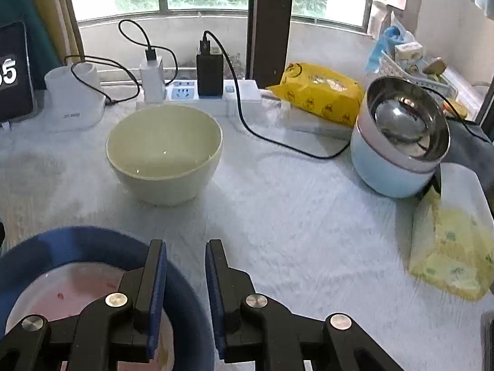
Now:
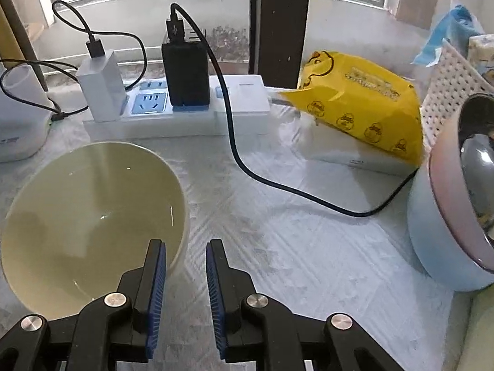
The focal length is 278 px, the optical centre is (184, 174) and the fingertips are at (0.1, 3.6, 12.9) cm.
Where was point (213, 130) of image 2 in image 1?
[225, 111]
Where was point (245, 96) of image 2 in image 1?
[246, 91]
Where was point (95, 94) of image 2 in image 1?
[149, 84]
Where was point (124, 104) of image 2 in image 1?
[165, 94]
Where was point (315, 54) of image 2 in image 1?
[290, 65]
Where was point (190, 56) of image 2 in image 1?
[214, 64]
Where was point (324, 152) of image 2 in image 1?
[296, 123]
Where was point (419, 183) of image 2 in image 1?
[354, 135]
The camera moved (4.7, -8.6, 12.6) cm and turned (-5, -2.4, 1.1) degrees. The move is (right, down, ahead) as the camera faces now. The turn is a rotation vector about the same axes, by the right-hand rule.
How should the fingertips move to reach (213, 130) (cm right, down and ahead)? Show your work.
In image 1: (225, 111)
Lens distortion: small
Corrected for the turn = (225, 111) rotated by (5, 2.4, -1.1) degrees = (237, 83)
Parallax in y = 83 − 130 = -47 px
Pixels from centre = 83 − 174 = -91 px
Depth = (focal length × move down − pixels from centre × move ahead) / parallax = (278 × (-8.6) − (-91) × 12.6) / (-47) = (-2390.8 − (-1146.6)) / (-47) = -1244.2 / (-47) = 26.5 cm
Right of the camera = (x − centre x) × depth / focal length = (213 − 184) × 26.5 / 278 = 2.8 cm
Down from the camera = (y − centre y) × depth / focal length = (130 − 174) × 26.5 / 278 = -4.2 cm
Offset = (right, down, depth) − fingertips = (2.8, -4.2, 26.5) − (0.1, 3.6, 12.9) = (2.7, -7.8, 13.6) cm
Would closing now pinch that exact spot? no
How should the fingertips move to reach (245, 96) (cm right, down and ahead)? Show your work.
In image 1: (246, 91)
Lens distortion: too large to triangulate
Depth ≈ 26.5 cm
Right of the camera ≈ 6.1 cm
Down from the camera ≈ -7.8 cm
Offset = (right, down, depth) − fingertips = (6.1, -7.8, 26.5) − (0.1, 3.6, 12.9) = (6.0, -11.4, 13.6) cm
Would closing now pinch that exact spot? no
